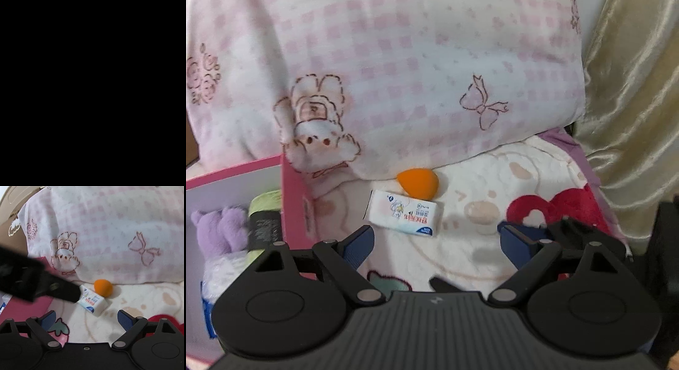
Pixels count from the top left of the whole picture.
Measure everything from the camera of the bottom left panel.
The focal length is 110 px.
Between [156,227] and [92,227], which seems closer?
[156,227]

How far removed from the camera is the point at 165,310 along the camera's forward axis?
18.7 cm

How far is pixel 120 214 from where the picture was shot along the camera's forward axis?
230 millimetres

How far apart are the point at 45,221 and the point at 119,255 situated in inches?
9.76

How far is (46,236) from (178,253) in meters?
0.355

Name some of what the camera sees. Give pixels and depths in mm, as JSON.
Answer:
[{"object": "orange egg-shaped sponge", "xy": [103, 289], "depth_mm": 245}, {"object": "white tissue pack", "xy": [92, 302], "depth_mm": 233}]

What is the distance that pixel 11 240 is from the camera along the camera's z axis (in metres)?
0.455

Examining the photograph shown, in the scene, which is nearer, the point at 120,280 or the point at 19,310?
the point at 19,310

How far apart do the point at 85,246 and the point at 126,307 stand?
0.175m

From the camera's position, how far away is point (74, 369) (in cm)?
3.7

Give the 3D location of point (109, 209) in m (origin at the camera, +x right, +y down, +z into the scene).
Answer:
(0.046, -0.170, 0.239)

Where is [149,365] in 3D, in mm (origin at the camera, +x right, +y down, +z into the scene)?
(28, 40, 35)

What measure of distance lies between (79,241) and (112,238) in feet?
0.279

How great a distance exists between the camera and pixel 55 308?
27.1cm

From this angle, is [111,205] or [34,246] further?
[34,246]

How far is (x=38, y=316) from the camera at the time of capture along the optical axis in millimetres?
245

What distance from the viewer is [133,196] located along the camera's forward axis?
199 mm

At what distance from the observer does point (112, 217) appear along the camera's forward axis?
0.243 m
